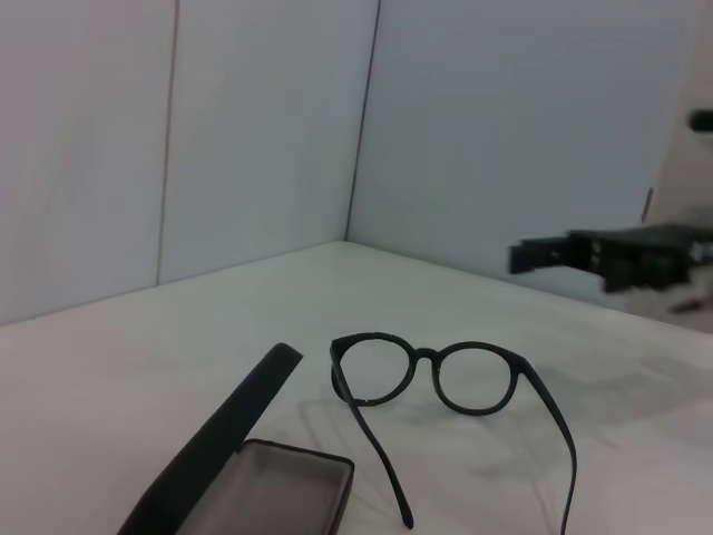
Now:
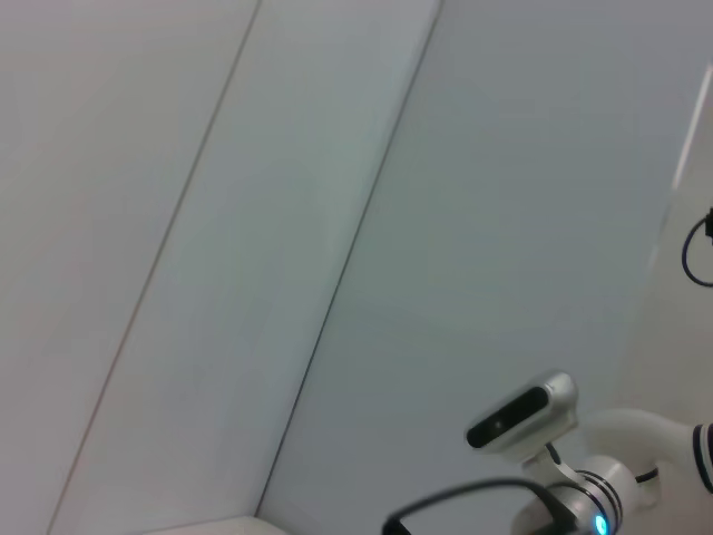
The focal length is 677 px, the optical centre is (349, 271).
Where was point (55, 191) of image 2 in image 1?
out of view
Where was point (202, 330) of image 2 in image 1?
[246, 64]
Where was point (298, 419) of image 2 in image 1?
[366, 145]
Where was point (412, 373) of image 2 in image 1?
[473, 74]
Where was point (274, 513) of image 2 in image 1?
[361, 234]
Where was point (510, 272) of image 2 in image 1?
out of view
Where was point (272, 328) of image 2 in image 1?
[319, 53]
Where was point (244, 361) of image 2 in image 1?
[298, 93]
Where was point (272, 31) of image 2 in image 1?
out of view
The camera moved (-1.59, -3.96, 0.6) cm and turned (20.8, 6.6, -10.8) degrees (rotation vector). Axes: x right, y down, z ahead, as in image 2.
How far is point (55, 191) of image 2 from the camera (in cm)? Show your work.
In image 1: out of view, so can't triangulate
Depth by eye ≈ 50.4 cm
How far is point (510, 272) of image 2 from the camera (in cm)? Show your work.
In image 1: out of view, so can't triangulate
Depth by eye ≈ 89.8 cm
